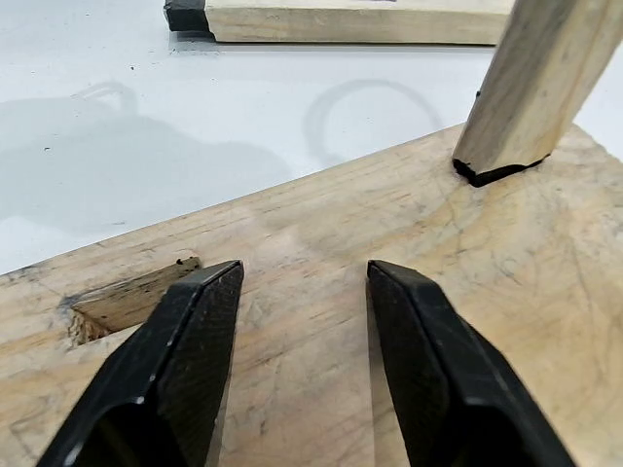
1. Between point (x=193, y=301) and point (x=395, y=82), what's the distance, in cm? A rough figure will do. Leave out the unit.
19
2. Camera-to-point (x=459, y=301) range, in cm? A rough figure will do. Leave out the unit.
10
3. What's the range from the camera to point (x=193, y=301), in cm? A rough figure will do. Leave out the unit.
7
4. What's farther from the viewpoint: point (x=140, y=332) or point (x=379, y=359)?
point (x=379, y=359)
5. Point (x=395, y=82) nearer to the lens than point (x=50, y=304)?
no
